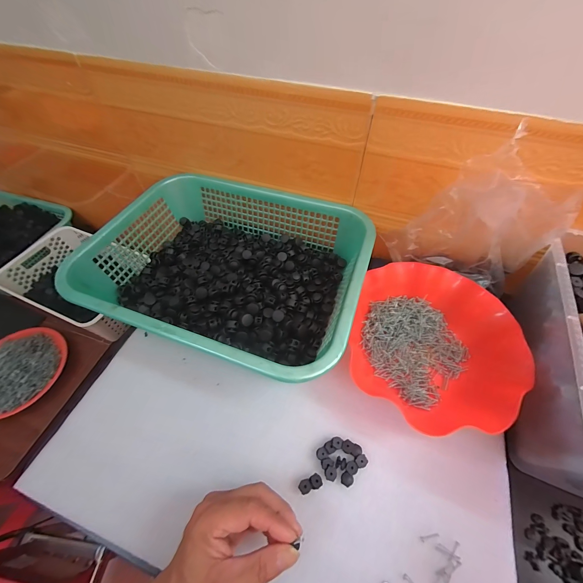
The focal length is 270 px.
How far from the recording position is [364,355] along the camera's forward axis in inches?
14.70

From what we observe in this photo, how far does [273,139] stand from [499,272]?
0.384 metres

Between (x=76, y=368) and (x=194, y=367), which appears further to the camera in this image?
(x=76, y=368)

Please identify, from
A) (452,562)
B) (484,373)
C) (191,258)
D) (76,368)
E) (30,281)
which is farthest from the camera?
(30,281)

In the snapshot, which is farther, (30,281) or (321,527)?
(30,281)

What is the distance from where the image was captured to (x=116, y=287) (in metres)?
0.429

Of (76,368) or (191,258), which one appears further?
(76,368)

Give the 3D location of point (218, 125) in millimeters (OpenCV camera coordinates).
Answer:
(-113, -258, 414)

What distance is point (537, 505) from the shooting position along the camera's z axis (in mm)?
296

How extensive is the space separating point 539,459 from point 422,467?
0.115 m

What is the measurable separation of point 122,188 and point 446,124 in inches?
38.22

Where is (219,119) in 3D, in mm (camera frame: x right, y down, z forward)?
(-108, -261, 404)

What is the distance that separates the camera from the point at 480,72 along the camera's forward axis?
826mm

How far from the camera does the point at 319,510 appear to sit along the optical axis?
0.289 metres

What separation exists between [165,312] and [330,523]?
0.321 meters

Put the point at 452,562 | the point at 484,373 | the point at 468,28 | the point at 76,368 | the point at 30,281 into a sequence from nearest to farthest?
the point at 452,562 → the point at 484,373 → the point at 76,368 → the point at 30,281 → the point at 468,28

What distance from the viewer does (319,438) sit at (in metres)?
0.329

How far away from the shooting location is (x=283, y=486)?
299 mm

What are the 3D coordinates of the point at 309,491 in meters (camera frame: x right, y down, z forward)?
(0.019, 0.220, 0.294)

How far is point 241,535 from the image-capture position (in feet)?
0.870

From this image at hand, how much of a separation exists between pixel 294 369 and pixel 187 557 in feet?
0.565

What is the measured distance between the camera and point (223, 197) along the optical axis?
1.641ft

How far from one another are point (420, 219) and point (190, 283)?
348 millimetres
